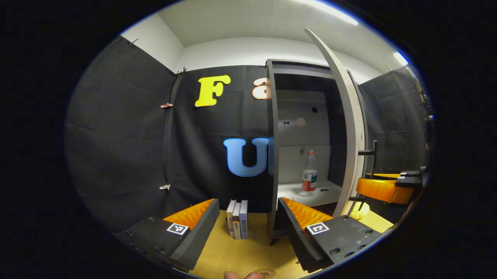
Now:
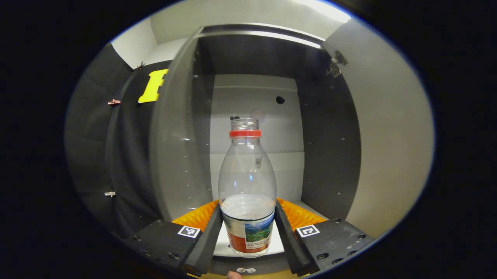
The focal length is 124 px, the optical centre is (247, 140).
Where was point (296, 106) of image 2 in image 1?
[325, 113]
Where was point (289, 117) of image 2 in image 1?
[320, 122]
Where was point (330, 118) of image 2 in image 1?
[345, 125]
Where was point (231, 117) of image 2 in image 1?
[284, 122]
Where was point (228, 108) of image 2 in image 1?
[281, 115]
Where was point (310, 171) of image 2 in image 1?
[333, 157]
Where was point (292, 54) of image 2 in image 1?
[324, 82]
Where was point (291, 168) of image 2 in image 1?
[321, 155]
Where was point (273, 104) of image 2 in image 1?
[311, 112]
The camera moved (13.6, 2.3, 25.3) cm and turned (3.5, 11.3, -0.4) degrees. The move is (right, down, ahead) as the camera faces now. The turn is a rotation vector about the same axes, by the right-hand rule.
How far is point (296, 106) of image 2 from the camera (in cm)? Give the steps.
Same point in image 1: (325, 113)
Lens distortion: too large to triangulate
Depth by eye ≈ 46.9 cm
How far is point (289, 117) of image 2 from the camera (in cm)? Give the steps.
Same point in image 1: (320, 122)
Lens distortion: too large to triangulate
Depth by eye ≈ 45.8 cm
